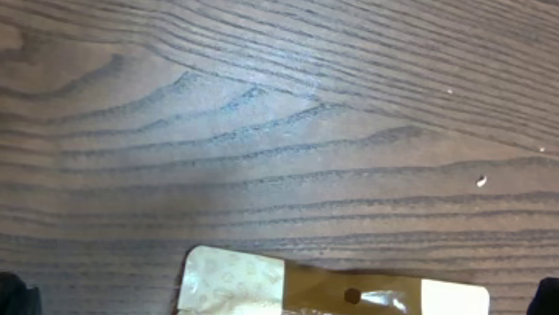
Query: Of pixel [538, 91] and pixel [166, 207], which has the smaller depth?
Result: pixel [166, 207]
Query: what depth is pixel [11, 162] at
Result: ~19.9 cm
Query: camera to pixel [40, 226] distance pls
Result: ~20.5 cm
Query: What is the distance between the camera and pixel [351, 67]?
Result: ~23.9 cm
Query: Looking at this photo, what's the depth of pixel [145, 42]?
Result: ~21.0 cm
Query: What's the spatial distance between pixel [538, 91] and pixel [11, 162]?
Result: ~26.1 cm
